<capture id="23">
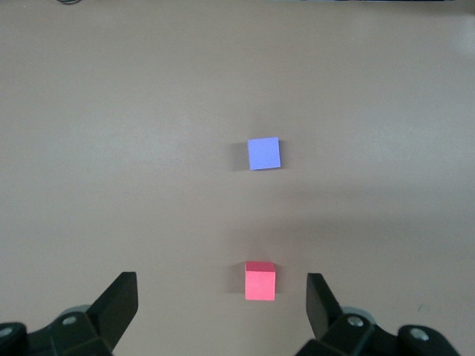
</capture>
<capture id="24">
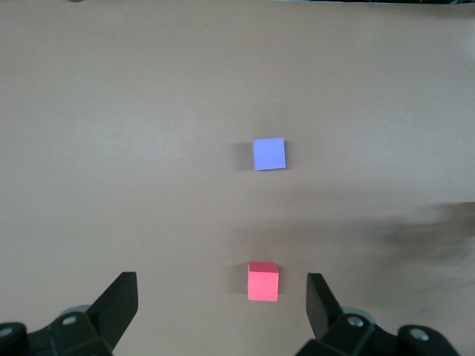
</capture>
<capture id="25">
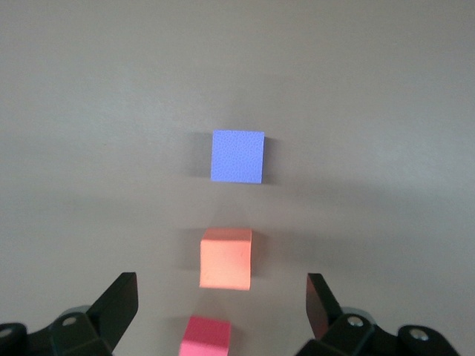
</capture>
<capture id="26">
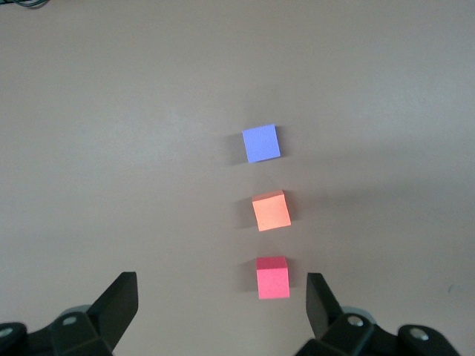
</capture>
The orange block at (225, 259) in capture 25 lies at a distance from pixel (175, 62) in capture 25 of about twenty-seven centimetres.
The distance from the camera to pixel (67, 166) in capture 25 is forty-one centimetres.
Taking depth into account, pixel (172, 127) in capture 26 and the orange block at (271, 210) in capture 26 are twenty-six centimetres apart.
